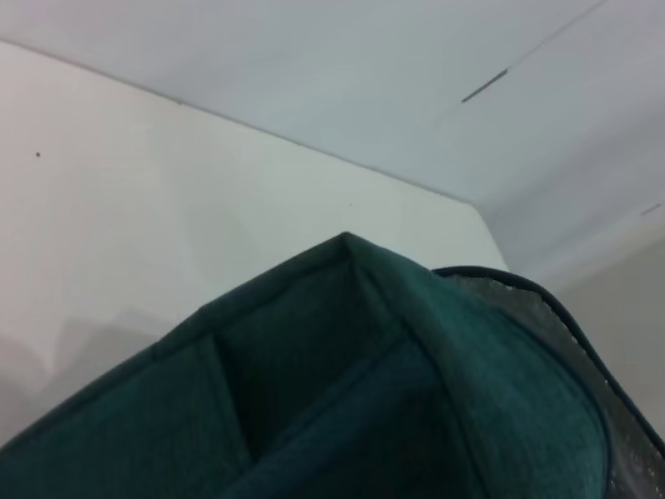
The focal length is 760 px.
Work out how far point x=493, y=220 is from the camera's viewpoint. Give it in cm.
Looks like 97.1 centimeters.
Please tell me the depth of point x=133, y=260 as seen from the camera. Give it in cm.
Estimated at 38.6 centimeters.
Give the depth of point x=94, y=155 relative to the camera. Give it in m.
Depth: 0.404 meters.
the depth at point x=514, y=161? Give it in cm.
The camera is 81.2 centimeters from point x=514, y=161.
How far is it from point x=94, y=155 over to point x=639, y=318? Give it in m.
My estimate is 1.339 meters.
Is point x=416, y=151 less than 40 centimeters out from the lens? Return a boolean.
False
